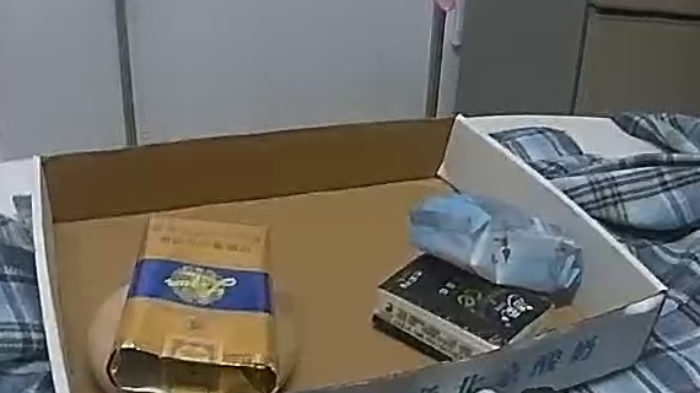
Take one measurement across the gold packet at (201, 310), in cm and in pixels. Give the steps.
Physical span ~ 5.3 cm
Edge pixels: (125, 302), (273, 318)
Span in the image = sqrt((273 - 125)**2 + (318 - 302)**2) = 149 px
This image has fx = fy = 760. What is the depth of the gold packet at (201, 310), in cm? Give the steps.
Distance from the camera = focal length * physical span / span in the image = 760 * 5.3 / 149 = 27.0 cm
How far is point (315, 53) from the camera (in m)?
1.49
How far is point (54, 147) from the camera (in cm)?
148.7
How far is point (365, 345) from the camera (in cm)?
31.1
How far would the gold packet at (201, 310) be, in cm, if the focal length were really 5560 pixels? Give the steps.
Distance from the camera = focal length * physical span / span in the image = 5560 * 5.3 / 149 = 197.8 cm
